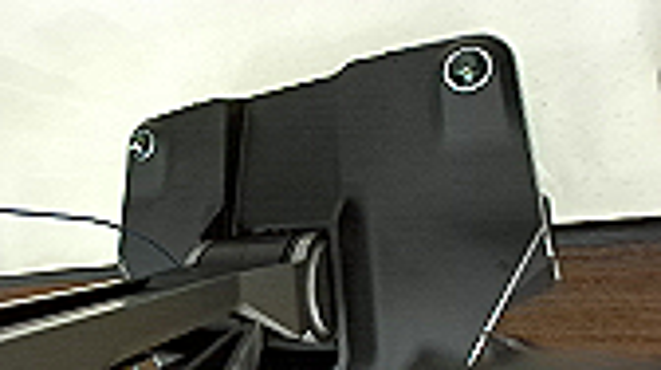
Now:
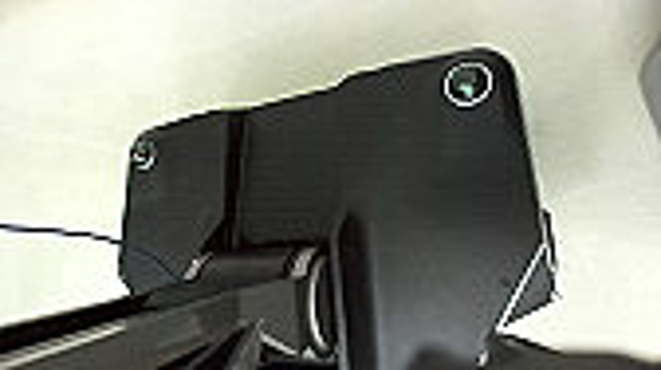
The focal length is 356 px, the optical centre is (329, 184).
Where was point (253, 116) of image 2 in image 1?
[254, 104]
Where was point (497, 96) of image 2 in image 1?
[497, 80]
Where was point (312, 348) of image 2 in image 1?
[312, 332]
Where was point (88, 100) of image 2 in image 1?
[89, 92]
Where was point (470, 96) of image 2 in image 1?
[469, 80]
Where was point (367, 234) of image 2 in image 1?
[367, 219]
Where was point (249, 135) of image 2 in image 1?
[250, 124]
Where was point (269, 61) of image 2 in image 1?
[270, 51]
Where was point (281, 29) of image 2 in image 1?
[281, 20]
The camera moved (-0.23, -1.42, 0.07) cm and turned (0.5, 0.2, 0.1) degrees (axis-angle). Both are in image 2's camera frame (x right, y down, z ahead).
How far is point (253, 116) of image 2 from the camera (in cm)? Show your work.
Same point in image 1: (254, 104)
Lens distortion: small
Without the rotation = (254, 104) rotated by (-0.5, -0.2, -0.1) degrees = (253, 107)
Parallax in y = 107 - 116 = -9 px, too small to triangulate
Depth ≈ 61.8 cm
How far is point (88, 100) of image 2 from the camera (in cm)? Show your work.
Same point in image 1: (89, 92)
Lens distortion: small
Without the rotation = (89, 92) rotated by (-0.5, -0.2, -0.1) degrees = (88, 96)
Parallax in y = 96 - 100 = -4 px, too small to triangulate
Depth ≈ 114.2 cm
